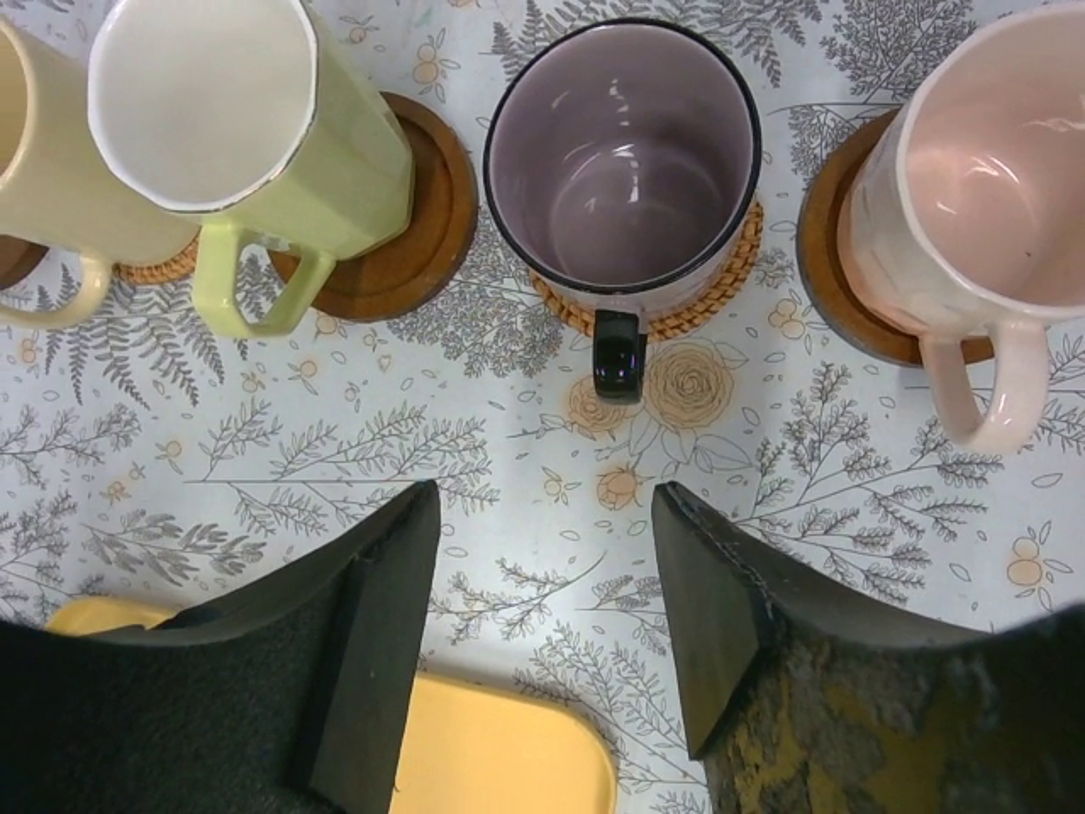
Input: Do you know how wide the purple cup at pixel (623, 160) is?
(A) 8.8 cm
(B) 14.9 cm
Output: (A) 8.8 cm
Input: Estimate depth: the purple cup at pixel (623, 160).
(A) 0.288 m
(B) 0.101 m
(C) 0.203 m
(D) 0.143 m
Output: (A) 0.288 m
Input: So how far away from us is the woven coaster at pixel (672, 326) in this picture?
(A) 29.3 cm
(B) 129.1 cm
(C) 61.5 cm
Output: (A) 29.3 cm
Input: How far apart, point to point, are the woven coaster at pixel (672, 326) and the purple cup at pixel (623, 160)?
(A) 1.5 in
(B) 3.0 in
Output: (B) 3.0 in
